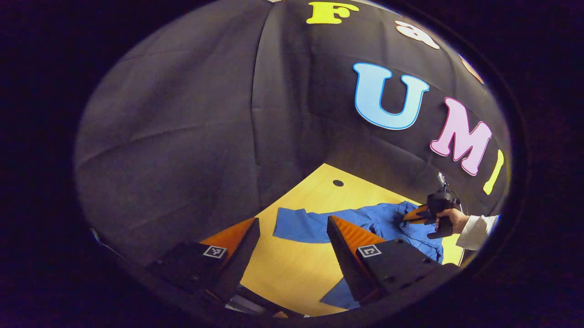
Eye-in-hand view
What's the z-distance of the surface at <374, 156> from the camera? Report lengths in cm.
Maybe 61 cm.

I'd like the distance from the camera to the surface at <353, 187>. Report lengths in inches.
Looks like 25 in.

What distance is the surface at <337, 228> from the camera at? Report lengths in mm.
I'd say 115 mm.

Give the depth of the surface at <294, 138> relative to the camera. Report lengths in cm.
Somewhere near 80 cm.

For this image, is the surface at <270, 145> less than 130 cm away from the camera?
yes

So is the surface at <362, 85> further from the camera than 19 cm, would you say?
yes

